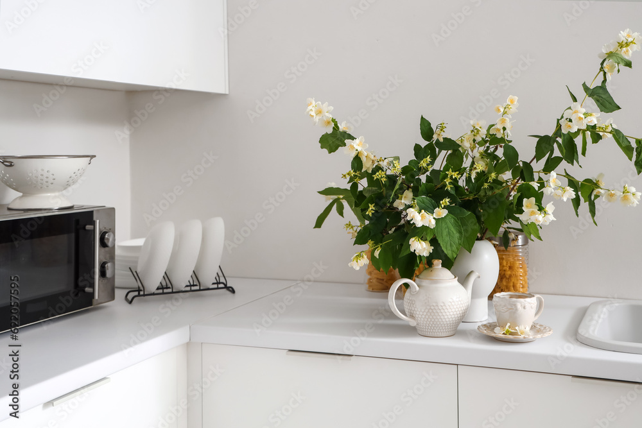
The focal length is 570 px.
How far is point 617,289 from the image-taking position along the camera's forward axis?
144cm

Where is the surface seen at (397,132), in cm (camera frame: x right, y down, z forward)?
(21, -23, 160)

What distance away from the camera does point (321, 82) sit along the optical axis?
65.7 inches

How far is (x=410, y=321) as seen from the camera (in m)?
1.12

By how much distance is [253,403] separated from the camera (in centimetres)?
120

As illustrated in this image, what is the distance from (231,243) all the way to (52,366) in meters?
0.87

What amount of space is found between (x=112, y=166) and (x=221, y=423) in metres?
0.97

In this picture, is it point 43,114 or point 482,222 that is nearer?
point 482,222

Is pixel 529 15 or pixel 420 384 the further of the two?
pixel 529 15

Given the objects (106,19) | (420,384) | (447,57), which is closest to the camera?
(420,384)

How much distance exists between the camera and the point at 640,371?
933mm

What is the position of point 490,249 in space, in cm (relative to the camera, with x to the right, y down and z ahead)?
(37, 8, 123)

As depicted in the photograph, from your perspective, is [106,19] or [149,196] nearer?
[106,19]

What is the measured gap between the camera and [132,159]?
1.91m

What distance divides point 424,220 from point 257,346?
440 mm

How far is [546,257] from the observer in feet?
4.90

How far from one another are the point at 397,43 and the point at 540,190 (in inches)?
25.2

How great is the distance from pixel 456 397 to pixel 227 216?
3.24 feet

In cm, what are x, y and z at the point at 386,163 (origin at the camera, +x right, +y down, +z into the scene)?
(14, -11, 122)

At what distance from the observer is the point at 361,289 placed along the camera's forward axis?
5.20ft

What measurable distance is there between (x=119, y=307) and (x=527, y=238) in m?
1.01

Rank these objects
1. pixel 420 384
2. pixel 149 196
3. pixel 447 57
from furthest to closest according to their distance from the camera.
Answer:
pixel 149 196 > pixel 447 57 > pixel 420 384

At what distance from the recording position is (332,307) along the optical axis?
137cm
